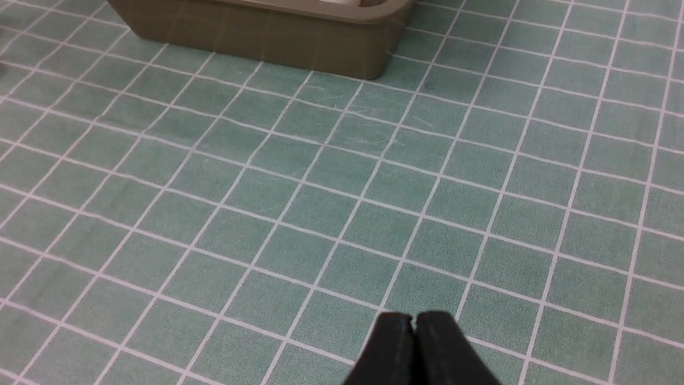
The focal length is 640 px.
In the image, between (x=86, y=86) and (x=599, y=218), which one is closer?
(x=599, y=218)

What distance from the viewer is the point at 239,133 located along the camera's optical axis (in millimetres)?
538

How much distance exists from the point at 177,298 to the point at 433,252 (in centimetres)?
17.6

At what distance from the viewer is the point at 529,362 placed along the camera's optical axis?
383 mm

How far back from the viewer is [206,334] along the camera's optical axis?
16.76 inches

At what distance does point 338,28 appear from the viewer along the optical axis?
0.497 meters

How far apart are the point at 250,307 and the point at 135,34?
33.6 cm

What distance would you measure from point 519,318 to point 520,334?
0.011 meters

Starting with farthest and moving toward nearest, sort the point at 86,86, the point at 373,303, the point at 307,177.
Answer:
1. the point at 86,86
2. the point at 307,177
3. the point at 373,303

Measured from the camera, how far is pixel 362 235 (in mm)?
458

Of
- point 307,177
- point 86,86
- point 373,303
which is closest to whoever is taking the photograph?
point 373,303

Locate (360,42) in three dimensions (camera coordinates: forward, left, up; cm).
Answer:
(50.6, -1.5, 11.7)

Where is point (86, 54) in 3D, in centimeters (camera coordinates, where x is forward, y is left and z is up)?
(62.9, 23.9, 13.0)

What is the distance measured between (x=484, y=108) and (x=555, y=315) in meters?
0.192

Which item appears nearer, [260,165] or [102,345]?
[102,345]

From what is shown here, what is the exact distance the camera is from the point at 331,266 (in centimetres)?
44.5

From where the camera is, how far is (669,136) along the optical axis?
478mm

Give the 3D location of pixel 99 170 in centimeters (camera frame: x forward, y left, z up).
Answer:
(53.0, 19.1, 1.8)

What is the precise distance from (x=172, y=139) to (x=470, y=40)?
0.899 ft

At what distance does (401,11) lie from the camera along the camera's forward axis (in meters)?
0.470

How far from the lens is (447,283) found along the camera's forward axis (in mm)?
425

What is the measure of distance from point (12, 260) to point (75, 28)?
272 mm

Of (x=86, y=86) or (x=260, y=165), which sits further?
(x=86, y=86)
